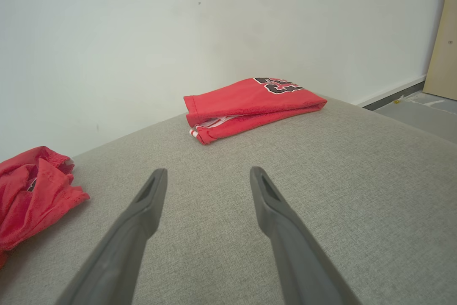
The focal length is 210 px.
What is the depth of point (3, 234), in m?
0.19
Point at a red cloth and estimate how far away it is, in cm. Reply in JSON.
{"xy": [260, 101], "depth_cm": 32.0}
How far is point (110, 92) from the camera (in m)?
0.55
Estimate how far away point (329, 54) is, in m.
0.66
